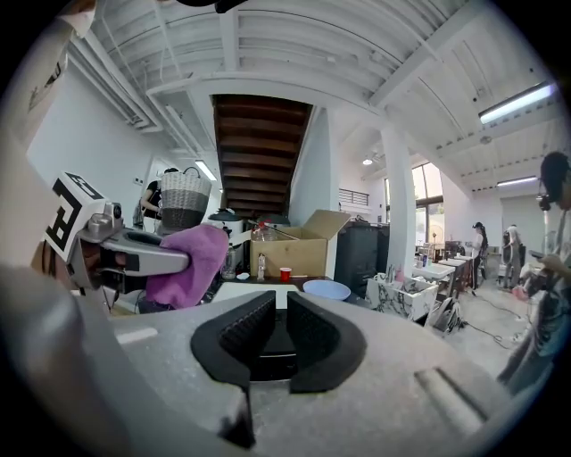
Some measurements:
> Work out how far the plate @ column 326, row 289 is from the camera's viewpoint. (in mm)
Approximately 731 mm.
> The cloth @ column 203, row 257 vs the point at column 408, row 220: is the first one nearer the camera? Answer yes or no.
Yes.
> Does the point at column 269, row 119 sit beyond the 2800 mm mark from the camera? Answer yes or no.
No.
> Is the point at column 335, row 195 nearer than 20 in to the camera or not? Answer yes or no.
No.
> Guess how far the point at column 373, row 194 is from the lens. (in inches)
Approximately 197.1 in.
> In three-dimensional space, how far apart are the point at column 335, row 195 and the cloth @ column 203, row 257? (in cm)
Approximately 128.1 cm.
